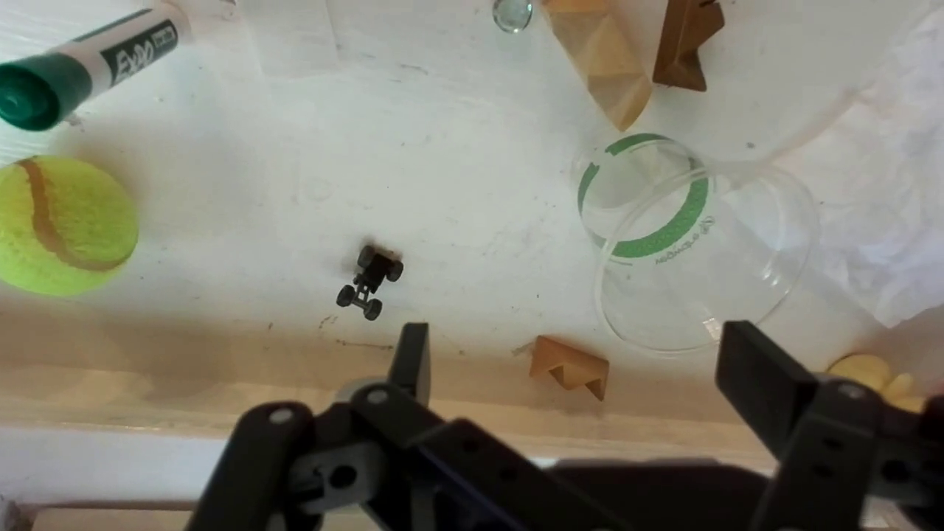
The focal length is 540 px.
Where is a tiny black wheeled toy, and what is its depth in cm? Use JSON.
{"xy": [370, 280], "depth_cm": 31.2}
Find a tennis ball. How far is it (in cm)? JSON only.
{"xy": [63, 228], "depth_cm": 22.8}
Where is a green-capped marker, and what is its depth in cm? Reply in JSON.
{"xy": [89, 70], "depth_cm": 16.3}
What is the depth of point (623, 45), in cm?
24.9
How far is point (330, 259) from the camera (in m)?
0.317
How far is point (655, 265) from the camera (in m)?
0.356
